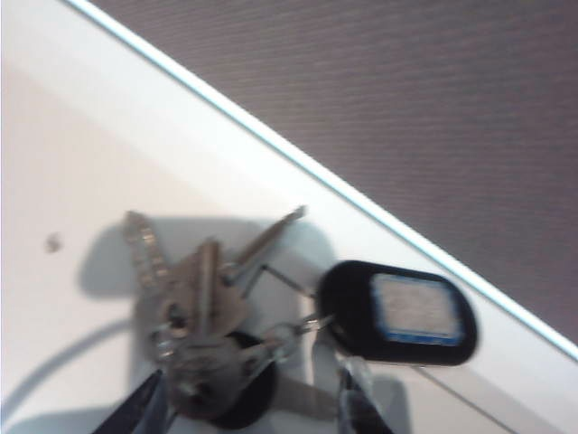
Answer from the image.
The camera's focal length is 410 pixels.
How far is the silver keys located at [203, 299] from point [259, 419], in cm? Roughly is fine.
4 centimeters
what depth is the black oval fob located at [402, 312] at
(Unit: cm) Roughly is fine.
15 centimeters
Which is more close to camera, point [311, 25] or point [230, 296]?
point [311, 25]
Would you say point [491, 78] is behind the silver keys located at [203, 299], depth-wise, from the camera's view?
no
How far does point [410, 255] lie from the point of view of this shot, in cm? Roughly is fine.
18 centimeters
How far off is point [259, 419] from whoever took this picture, in cm? Roughly is fine.
13 centimeters
